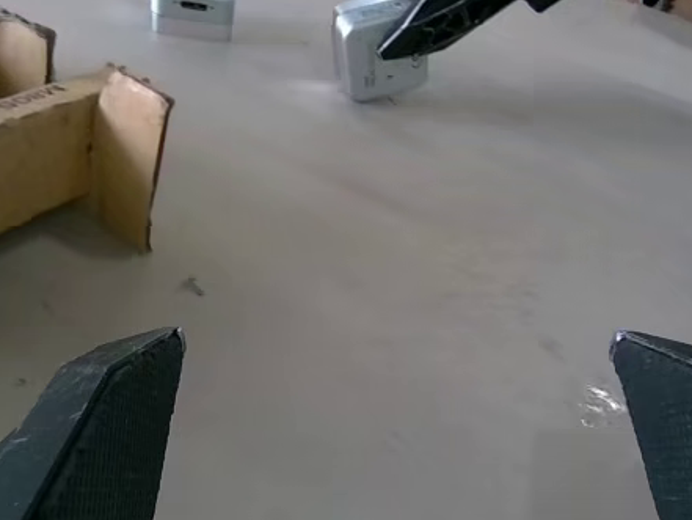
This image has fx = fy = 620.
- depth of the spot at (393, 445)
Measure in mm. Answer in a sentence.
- In camera coordinates, the spot at (393, 445) has a depth of 148 mm.
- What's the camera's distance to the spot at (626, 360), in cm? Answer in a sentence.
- Along the camera's viewing axis, the spot at (626, 360) is 9.9 cm out.
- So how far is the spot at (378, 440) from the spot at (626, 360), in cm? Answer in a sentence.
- The 3D distance between the spot at (378, 440) and the spot at (626, 360) comes to 6.8 cm.
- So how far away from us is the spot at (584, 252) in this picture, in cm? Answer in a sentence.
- Looking through the camera, the spot at (584, 252) is about 23.7 cm away.
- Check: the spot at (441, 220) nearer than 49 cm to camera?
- yes
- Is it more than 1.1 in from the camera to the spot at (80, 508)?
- yes
